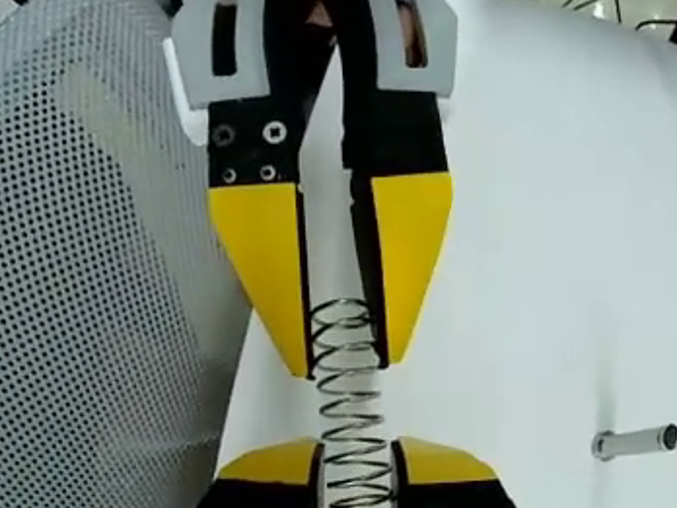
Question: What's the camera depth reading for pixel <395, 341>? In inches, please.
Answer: 3.9 inches

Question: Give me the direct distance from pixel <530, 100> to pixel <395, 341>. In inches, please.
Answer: 10.3 inches

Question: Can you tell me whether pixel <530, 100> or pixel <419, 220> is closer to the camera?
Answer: Pixel <419, 220>

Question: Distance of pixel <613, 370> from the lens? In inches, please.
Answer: 7.2 inches

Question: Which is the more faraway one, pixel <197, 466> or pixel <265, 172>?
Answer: Pixel <197, 466>

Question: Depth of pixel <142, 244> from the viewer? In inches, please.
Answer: 7.4 inches

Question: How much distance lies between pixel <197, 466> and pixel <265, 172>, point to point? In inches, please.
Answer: 7.2 inches

